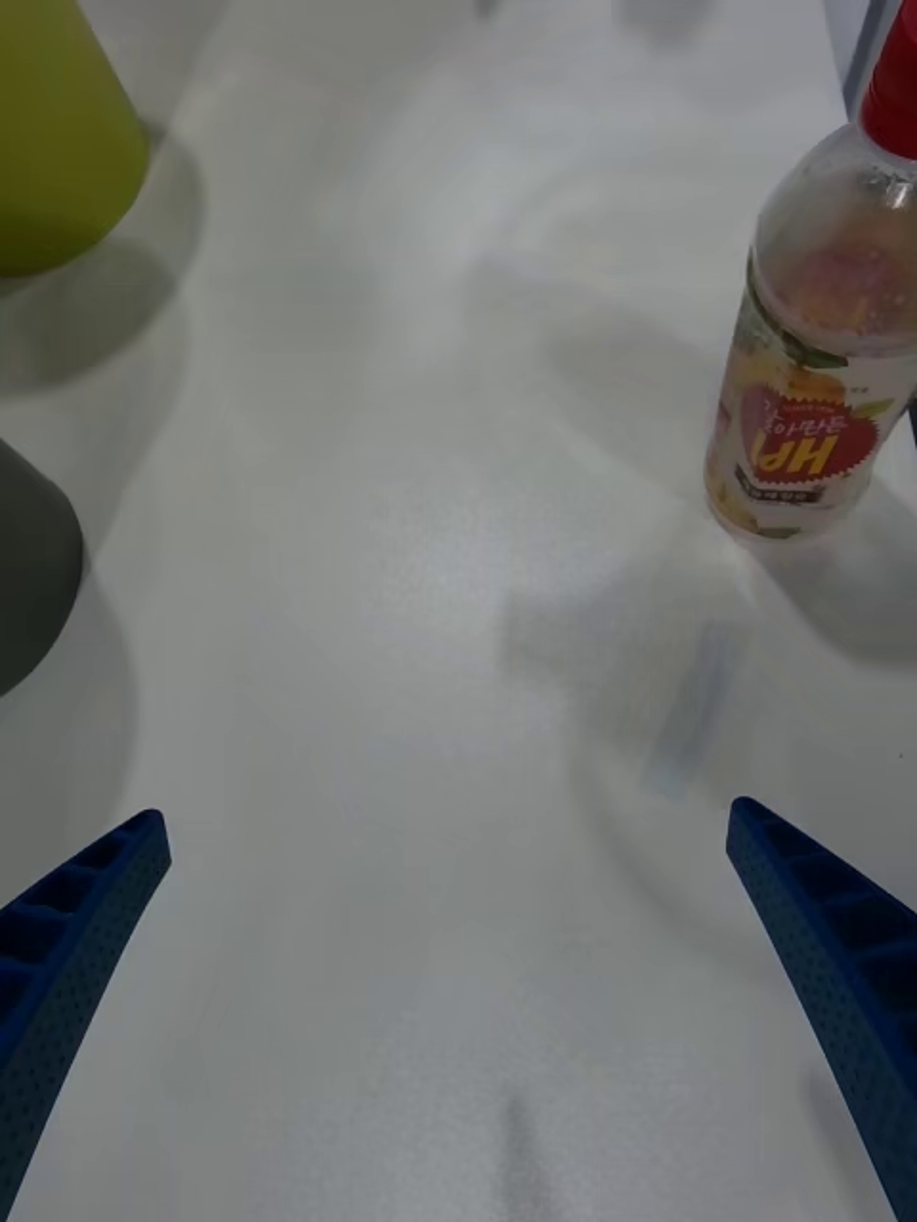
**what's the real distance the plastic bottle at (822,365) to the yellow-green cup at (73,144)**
About 45.4 cm

